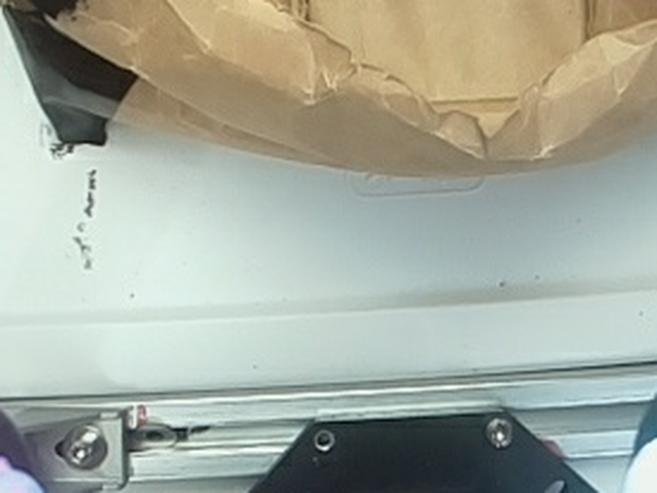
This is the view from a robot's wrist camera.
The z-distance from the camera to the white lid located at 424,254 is 28.5 centimeters.
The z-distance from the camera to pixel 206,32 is 16.5 centimeters.
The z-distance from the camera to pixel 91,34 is 17.6 centimeters.
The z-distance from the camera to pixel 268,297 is 28.6 centimeters.
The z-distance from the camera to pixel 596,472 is 28.7 centimeters.
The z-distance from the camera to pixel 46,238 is 28.8 centimeters.
